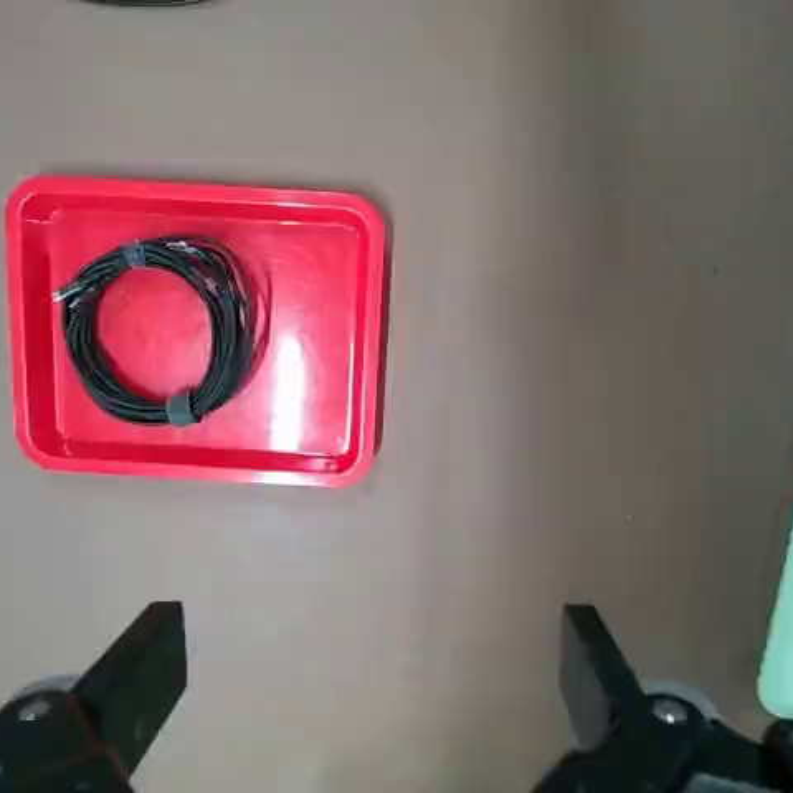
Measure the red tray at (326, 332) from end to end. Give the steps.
True size ≈ 34.5 cm
Endpoints: (8, 322), (384, 340)
Size in pixels = √((384 − 8)² + (340 − 322)²) = 376 px
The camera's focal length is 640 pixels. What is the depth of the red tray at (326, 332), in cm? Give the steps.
Depth = focal length × true size ÷ size in pixels = 640 × 34.5 ÷ 376 = 58.7 cm
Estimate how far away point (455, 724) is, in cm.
67.3
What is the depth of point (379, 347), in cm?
59.4
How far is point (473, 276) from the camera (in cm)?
59.3
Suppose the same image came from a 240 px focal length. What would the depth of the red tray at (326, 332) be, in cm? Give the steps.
Depth = focal length × true size ÷ size in pixels = 240 × 34.5 ÷ 376 = 22.0 cm
